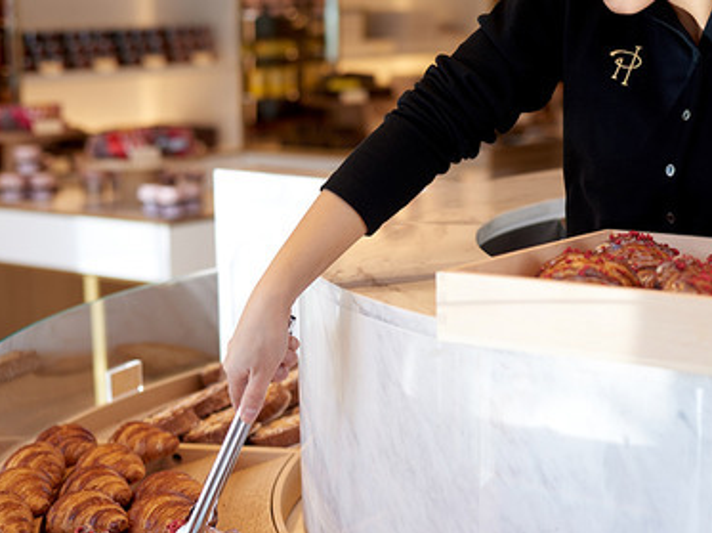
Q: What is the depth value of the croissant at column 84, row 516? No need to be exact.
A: 221 centimetres
